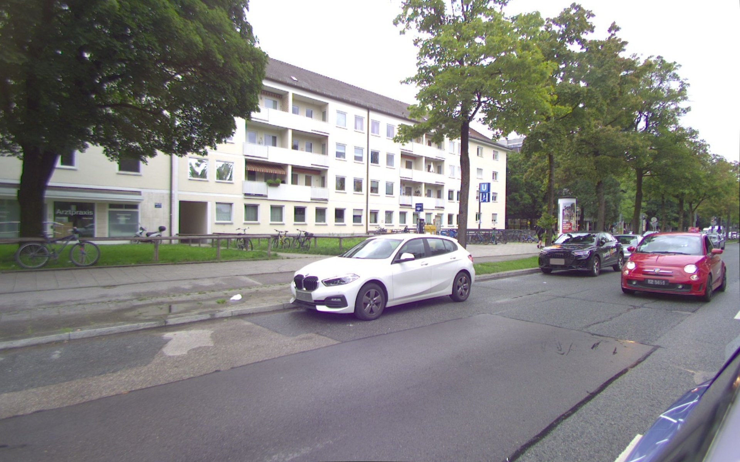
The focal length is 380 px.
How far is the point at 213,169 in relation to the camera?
27.7 metres

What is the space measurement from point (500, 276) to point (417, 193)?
3209cm

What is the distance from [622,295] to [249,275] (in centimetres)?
919

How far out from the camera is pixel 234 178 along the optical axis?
28.8 meters

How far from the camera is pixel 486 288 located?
10.1 m

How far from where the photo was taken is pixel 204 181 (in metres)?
27.4

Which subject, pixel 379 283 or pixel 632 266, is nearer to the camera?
pixel 379 283

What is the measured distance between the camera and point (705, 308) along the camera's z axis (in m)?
7.32

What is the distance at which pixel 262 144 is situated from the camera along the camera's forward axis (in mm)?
30219

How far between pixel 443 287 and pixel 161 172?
23699 mm

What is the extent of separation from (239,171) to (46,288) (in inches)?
869

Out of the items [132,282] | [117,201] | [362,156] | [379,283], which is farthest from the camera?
[362,156]

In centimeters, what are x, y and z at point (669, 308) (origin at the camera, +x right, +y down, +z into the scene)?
(593, 153, 744)

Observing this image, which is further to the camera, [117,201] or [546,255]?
[117,201]

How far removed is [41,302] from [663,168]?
3408 centimetres

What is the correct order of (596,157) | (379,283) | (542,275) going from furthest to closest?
1. (596,157)
2. (542,275)
3. (379,283)

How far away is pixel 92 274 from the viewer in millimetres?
9681

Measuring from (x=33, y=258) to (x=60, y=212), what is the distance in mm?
14731

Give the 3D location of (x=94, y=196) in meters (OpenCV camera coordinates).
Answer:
(-15.83, -1.66, 22.35)

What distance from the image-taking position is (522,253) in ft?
66.5

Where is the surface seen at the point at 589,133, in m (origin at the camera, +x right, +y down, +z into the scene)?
(12.33, -4.96, 21.04)

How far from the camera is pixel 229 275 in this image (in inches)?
404

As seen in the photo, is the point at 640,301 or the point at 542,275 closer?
the point at 640,301
